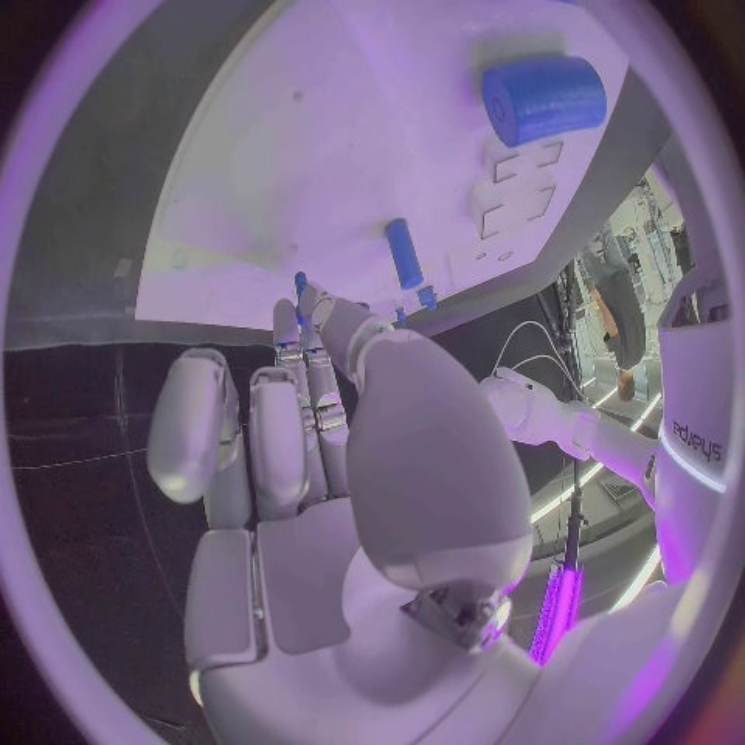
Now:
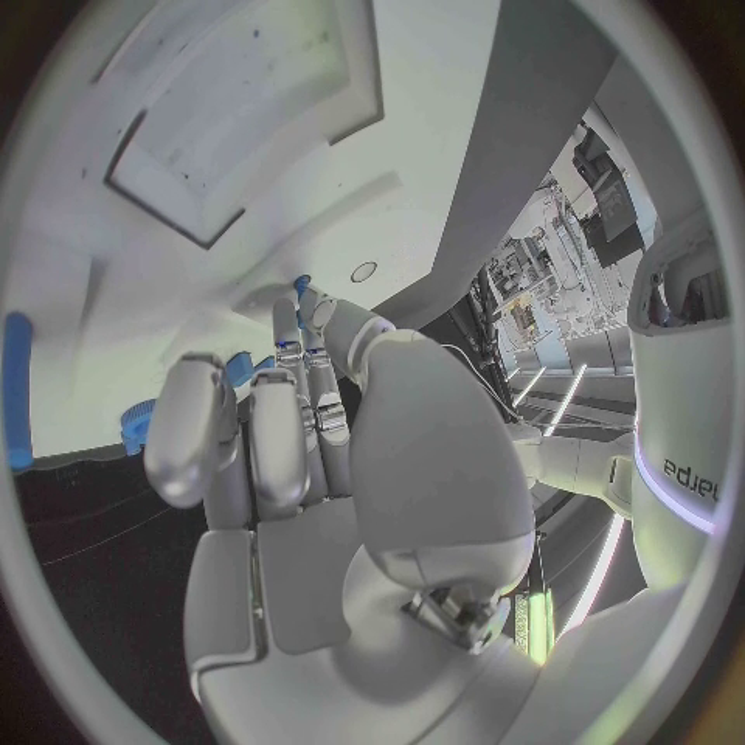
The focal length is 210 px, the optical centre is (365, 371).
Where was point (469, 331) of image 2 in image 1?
[553, 316]
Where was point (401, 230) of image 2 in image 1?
[527, 239]
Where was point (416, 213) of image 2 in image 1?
[536, 232]
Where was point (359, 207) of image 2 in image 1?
[516, 230]
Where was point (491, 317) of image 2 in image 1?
[574, 308]
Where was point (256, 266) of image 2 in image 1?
[470, 245]
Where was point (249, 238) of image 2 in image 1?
[477, 234]
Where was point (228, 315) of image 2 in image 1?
[443, 264]
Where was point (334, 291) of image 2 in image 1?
[486, 264]
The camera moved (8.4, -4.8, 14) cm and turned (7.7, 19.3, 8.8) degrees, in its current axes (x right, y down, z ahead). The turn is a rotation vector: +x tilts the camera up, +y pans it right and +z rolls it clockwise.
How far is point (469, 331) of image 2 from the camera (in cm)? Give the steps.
Match in image 1: (553, 316)
Lens distortion: too large to triangulate
Depth by eye ≈ 67.7 cm
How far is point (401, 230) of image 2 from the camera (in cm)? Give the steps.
Match in image 1: (527, 239)
Lens distortion: too large to triangulate
Depth by eye ≈ 14.3 cm
